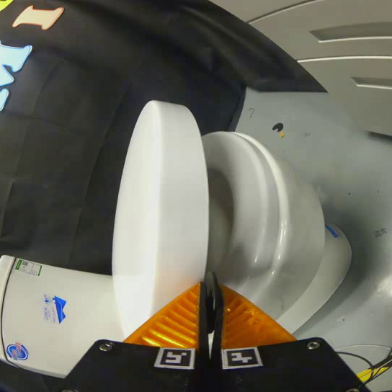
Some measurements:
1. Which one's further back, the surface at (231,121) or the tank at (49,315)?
the surface at (231,121)
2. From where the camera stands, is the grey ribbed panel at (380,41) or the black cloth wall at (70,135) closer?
the grey ribbed panel
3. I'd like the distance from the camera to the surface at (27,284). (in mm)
385 mm
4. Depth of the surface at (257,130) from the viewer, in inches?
34.5 in
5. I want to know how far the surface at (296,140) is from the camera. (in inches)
27.4 in
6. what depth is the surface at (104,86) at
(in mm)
907 mm
